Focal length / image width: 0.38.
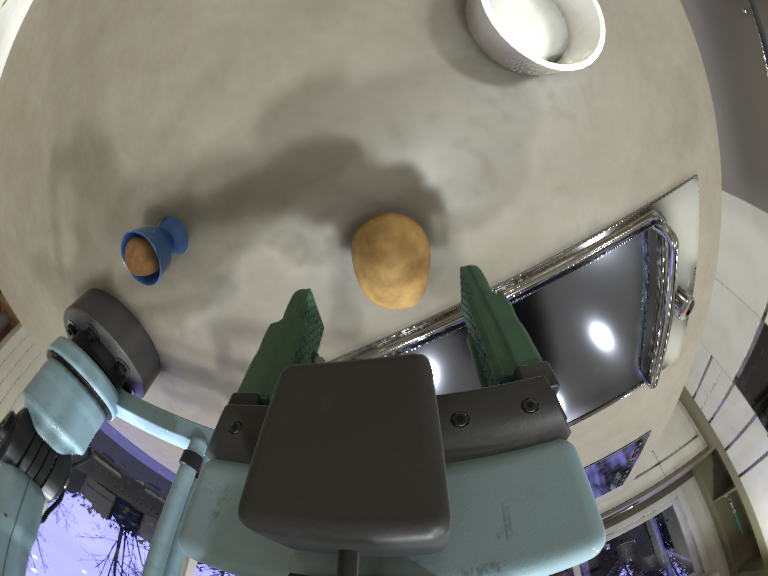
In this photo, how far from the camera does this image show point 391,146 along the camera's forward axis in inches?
6.97

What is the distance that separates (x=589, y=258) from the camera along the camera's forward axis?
210 mm

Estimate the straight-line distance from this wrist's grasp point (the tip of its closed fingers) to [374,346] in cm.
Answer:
11.3

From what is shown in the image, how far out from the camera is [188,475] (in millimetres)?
191

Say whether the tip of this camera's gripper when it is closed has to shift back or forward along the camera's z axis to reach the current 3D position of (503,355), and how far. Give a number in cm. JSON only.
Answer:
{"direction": "back", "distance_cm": 6.8}

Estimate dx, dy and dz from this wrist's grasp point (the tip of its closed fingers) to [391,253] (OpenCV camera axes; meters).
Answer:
(0.002, -0.026, 0.013)

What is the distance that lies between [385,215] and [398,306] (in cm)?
6.2

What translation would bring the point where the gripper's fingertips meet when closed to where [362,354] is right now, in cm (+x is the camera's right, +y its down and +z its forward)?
(-2.2, 5.6, 10.7)

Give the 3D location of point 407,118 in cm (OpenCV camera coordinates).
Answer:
(1.5, -11.0, 16.7)

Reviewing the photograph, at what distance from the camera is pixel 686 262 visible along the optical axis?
8.08 inches

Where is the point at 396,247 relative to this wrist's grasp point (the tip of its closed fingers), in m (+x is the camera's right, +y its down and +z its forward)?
(0.005, -0.030, 0.013)

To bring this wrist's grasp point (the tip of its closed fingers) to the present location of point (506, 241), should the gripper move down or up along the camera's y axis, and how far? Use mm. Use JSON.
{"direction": "up", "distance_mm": 42}

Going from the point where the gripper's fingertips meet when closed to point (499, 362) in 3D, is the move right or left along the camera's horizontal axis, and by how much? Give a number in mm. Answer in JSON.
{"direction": "right", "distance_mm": 36}

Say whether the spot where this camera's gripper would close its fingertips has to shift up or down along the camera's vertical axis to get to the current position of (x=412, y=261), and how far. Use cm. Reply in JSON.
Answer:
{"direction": "up", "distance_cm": 2.2}

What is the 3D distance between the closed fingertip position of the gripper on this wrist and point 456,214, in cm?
8.8

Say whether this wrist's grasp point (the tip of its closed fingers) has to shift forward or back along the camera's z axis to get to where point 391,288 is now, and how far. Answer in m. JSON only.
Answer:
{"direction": "forward", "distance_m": 0.024}

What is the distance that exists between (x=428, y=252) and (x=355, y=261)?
4.8cm

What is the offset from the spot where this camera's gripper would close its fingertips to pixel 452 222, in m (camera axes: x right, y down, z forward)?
(0.048, -0.053, 0.046)

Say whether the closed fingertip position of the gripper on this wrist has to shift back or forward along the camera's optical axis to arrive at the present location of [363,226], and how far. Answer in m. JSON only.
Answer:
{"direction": "forward", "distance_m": 0.022}

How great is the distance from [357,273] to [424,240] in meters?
0.05
